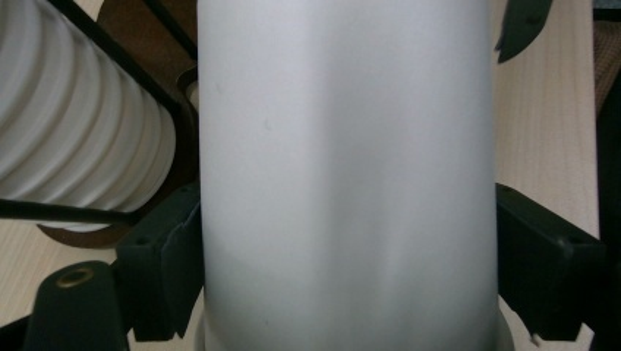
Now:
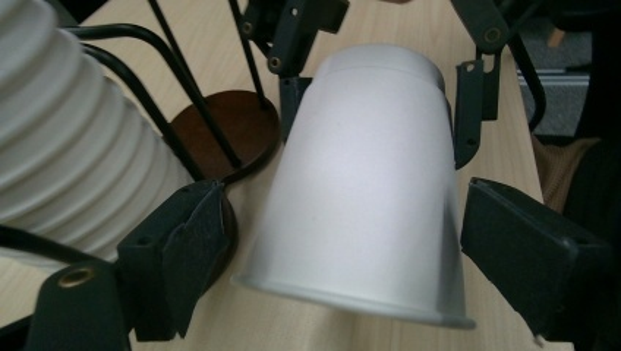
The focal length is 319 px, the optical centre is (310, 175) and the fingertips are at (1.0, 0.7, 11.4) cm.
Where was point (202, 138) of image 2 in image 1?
[149, 20]
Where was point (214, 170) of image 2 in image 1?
[168, 64]
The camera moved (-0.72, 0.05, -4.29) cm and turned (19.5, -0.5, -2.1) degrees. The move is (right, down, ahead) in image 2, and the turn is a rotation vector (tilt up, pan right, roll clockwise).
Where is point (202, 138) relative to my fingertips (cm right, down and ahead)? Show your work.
Match in image 1: (149, 20)
Lens distortion: small
Without the rotation = (149, 20) rotated by (-19.5, 0.5, 2.1) degrees = (171, 134)
Parallax in x = 171 - 202 = -31 px
Pixels from centre = 171 - 310 = -139 px
Depth = (focal length × move right - pixels from centre × move ahead) / parallax = (319 × (-0.72) - (-139) × (-4.29)) / (-31) = (-229.68 - 596.31) / (-31) = -825.99 / (-31) = 26.6 cm
Right of the camera = (x - centre x) × depth / focal length = (202 - 310) × 26.6 / 319 = -9.0 cm
Down from the camera = (y - centre y) × depth / focal length = (138 - 175) × 26.6 / 319 = -3.1 cm
From the fingertips = (right, down, depth) - fingertips = (-9.0, -3.1, 26.6) - (1.0, 0.7, 11.4) = (-10.0, -3.8, 15.2) cm
Is that point where the fingertips would close? no
